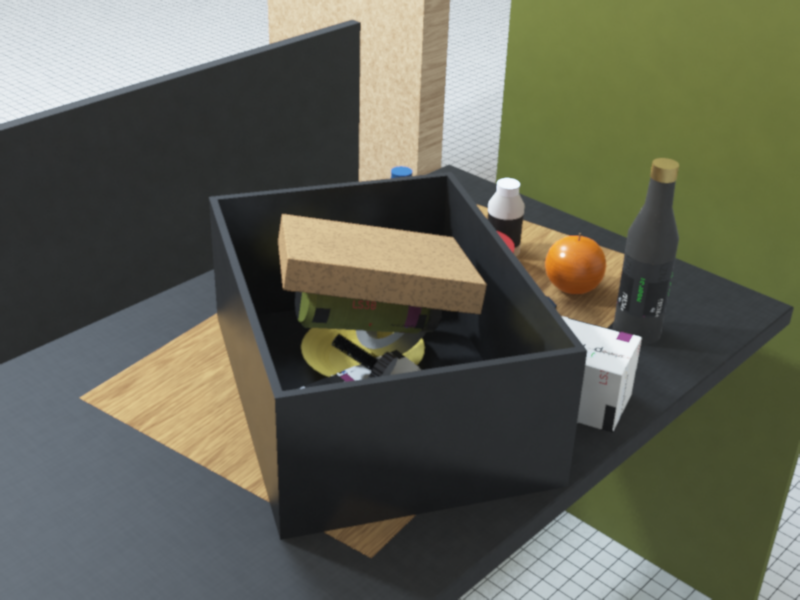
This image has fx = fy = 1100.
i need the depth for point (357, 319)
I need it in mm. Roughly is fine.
1174 mm.
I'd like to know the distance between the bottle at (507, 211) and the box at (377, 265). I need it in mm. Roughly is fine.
428 mm.
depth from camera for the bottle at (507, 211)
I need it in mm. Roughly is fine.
1488 mm.
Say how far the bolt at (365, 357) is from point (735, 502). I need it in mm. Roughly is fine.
952 mm.
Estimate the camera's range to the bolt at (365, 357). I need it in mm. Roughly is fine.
1130 mm.
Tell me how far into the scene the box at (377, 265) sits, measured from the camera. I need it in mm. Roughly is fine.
1103 mm.
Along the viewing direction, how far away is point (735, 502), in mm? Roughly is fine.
1823 mm.
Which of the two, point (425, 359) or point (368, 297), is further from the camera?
Point (425, 359).
